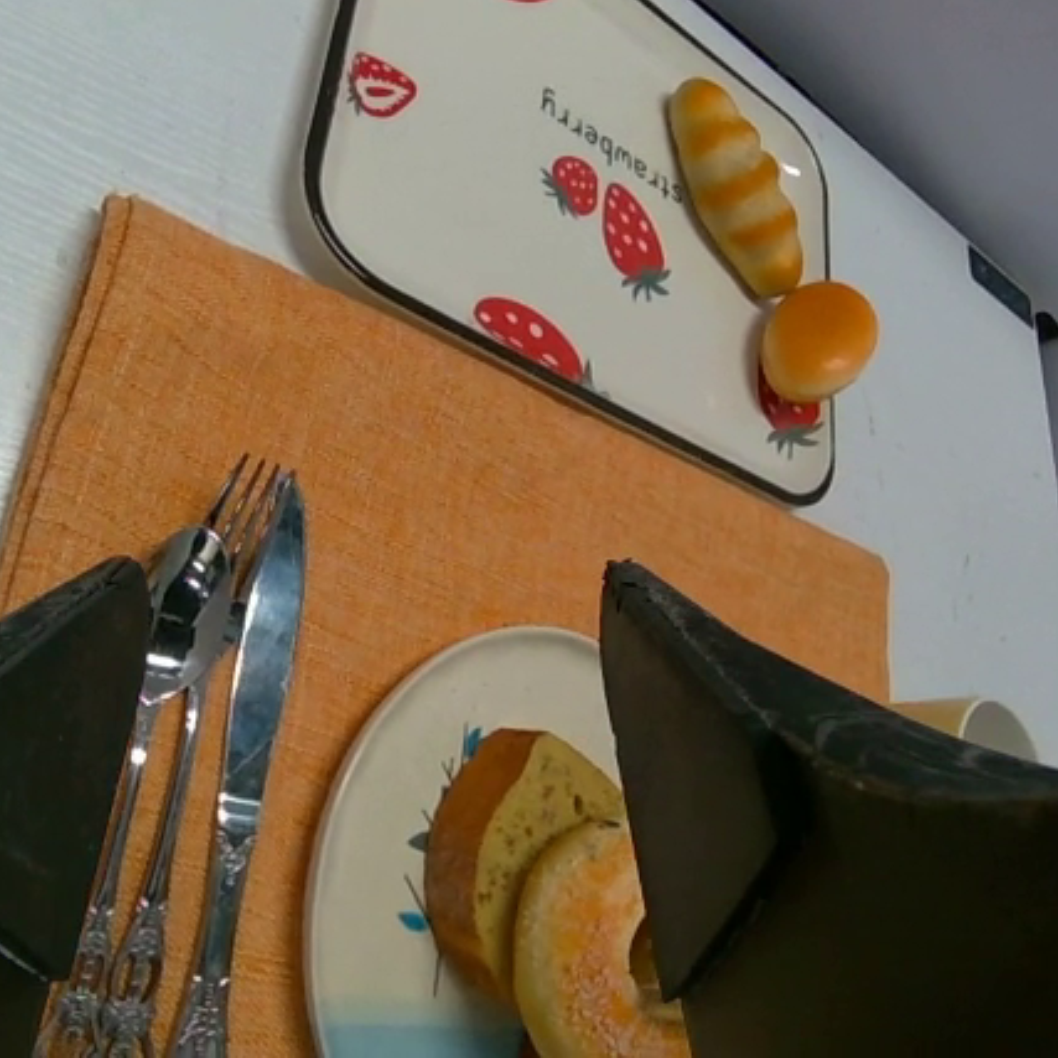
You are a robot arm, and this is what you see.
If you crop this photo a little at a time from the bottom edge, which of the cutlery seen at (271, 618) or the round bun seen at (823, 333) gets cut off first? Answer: the cutlery
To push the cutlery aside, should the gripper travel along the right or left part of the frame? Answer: left
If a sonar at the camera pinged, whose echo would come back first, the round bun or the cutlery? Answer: the cutlery
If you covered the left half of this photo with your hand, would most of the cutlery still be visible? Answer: no
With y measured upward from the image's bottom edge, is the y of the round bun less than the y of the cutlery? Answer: no
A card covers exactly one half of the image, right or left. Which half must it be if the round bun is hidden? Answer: right
